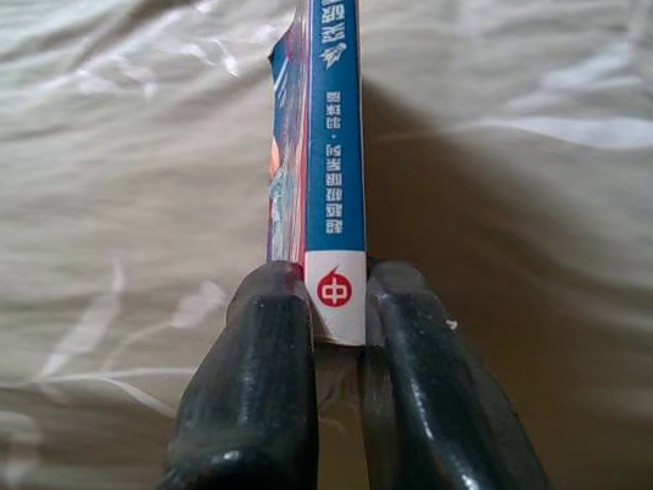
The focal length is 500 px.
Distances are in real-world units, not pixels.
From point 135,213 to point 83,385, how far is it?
9.6 cm

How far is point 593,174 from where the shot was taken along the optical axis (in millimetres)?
215

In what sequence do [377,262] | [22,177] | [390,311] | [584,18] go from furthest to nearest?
[22,177] → [584,18] → [377,262] → [390,311]

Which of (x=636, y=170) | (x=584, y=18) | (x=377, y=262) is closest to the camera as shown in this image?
(x=377, y=262)

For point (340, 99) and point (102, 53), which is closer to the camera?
point (340, 99)

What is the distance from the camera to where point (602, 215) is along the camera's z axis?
0.682ft

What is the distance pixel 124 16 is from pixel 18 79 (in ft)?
0.30

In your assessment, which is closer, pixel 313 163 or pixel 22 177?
pixel 313 163

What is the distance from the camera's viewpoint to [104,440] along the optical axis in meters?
0.24

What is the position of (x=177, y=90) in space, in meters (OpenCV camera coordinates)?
(-0.096, -0.098, 0.308)

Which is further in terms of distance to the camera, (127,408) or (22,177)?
(22,177)

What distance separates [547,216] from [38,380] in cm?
26.6

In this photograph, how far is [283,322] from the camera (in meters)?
0.07

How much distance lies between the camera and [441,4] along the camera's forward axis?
0.915 feet

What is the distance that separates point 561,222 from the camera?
0.696ft

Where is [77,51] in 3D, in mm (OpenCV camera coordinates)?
(-183, -142, 349)

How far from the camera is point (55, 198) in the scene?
29.7 cm

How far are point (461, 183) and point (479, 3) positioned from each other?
0.381ft

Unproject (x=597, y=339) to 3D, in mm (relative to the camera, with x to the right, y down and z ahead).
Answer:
(108, 38, 197)

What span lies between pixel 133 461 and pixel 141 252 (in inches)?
4.22

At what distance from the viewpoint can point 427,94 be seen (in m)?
0.26

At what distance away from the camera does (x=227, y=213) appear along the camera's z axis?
259mm

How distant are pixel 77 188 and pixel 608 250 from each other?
288 millimetres
